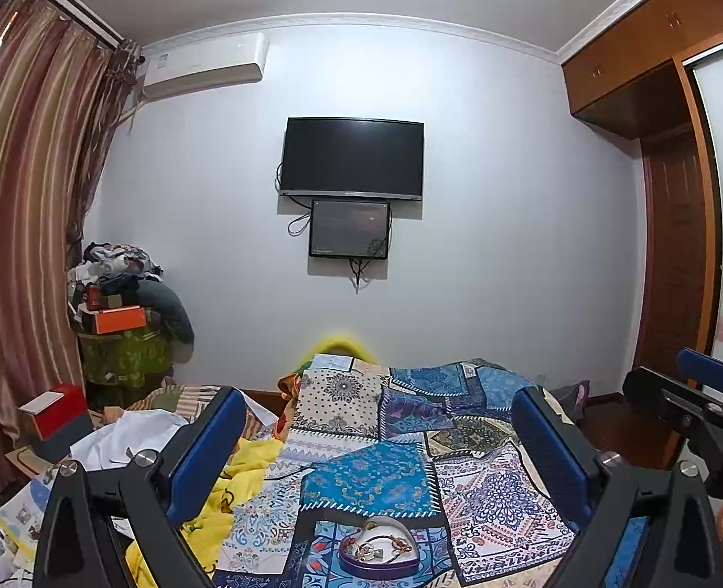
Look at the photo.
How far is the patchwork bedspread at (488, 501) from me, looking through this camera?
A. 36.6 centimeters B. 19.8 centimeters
A
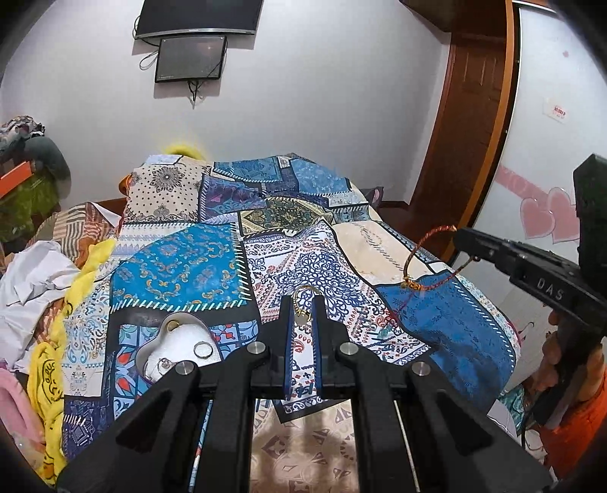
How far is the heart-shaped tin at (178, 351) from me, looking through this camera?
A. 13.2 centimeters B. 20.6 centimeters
B
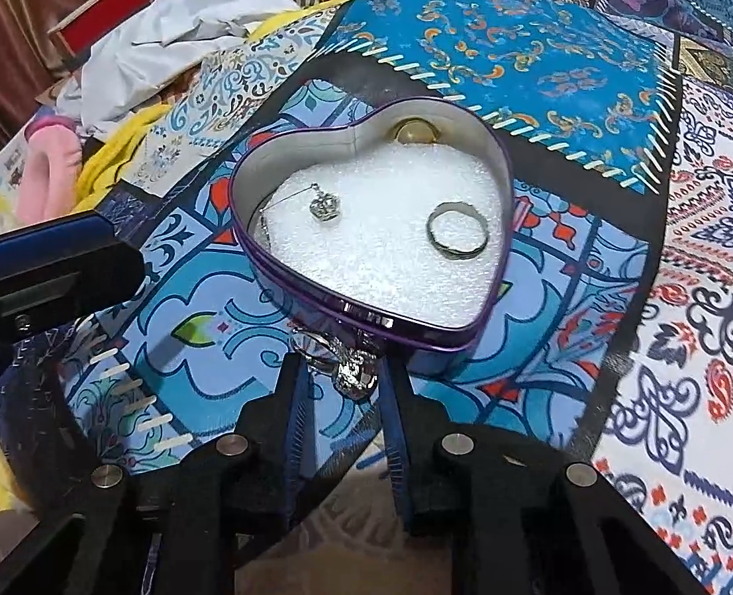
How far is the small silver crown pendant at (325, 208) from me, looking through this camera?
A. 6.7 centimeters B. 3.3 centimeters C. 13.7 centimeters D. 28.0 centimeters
C
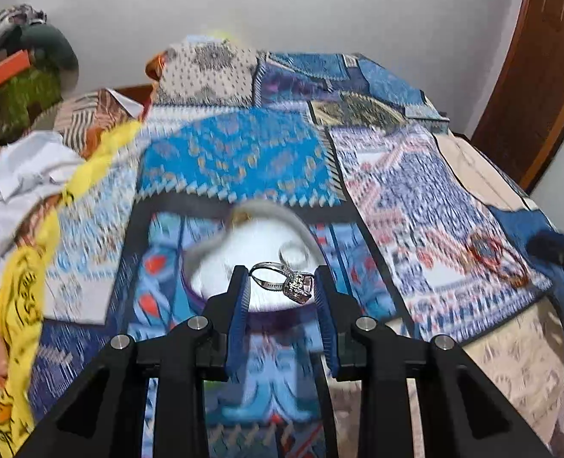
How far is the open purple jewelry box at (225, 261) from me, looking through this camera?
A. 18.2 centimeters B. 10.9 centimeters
A
